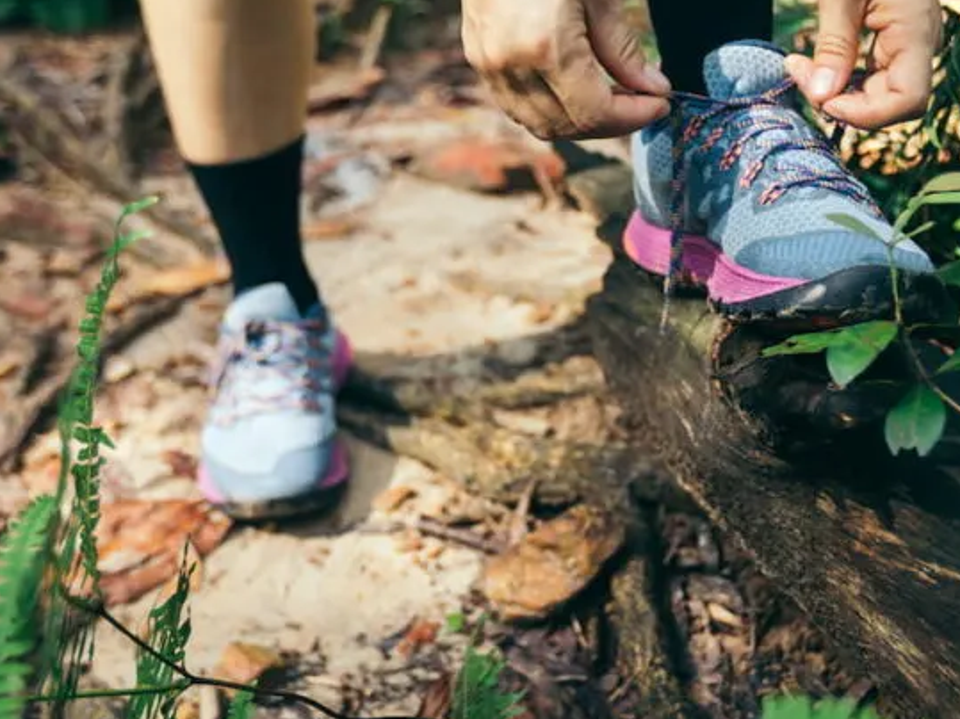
For the green fern frond located at (82, 483) versus the spot at pixel (606, 513), closer to the camera is the green fern frond located at (82, 483).
The picture puts the spot at pixel (472, 534) at a depth of 42.8 inches.
Seen from the camera, the spot at pixel (351, 627) lies at a depth of 39.9 inches.
The vector from the green fern frond located at (82, 483) to the spot at pixel (606, 513) has a length of 18.1 inches.
In this image, the depth of the spot at pixel (159, 481) is roughly 45.7 inches.
